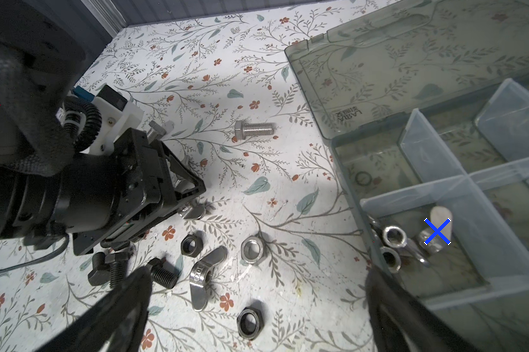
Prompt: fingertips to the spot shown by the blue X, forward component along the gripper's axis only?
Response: 6.4 centimetres forward.

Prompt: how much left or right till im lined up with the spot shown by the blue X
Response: 14.5 centimetres to the right or so.

